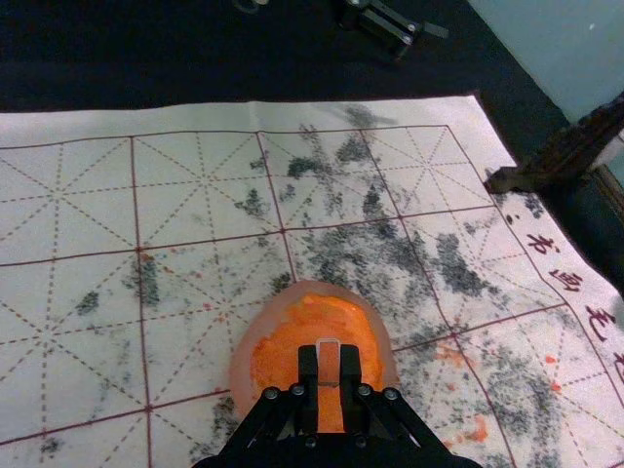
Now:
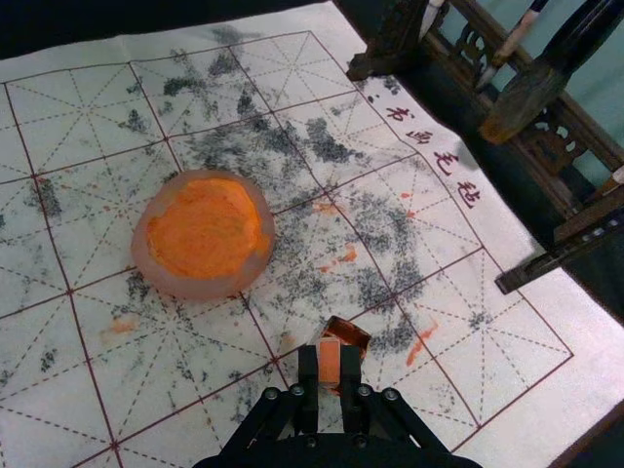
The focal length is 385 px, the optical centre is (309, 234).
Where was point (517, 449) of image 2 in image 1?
out of view
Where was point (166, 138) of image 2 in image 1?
[283, 230]
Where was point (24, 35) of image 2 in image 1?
[162, 88]
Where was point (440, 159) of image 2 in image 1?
[593, 317]
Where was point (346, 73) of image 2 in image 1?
[484, 183]
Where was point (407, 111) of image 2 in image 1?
[550, 242]
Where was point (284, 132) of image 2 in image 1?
[411, 244]
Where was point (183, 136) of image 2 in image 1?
[302, 231]
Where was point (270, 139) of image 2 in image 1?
[395, 251]
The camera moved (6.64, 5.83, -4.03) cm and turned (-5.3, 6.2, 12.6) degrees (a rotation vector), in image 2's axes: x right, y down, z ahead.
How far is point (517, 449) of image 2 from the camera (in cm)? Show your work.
In image 1: out of view, so can't triangulate
Depth by eye ≈ 24.3 cm
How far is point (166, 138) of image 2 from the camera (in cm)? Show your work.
In image 1: (283, 230)
Lens distortion: small
Without the rotation = (283, 230) rotated by (5.3, -6.2, -12.6) degrees = (237, 205)
Disparity in x = 237 − 166 = 71 px
Pixels from centre = 237 − 309 = -72 px
Depth = (focal length × move right − pixels from centre × move ahead) / disparity = (385 × 6.64 − (-72) × (-4.03)) / 71 = (2556.4 − 290.16) / 71 = 2266.24 / 71 = 31.9 cm
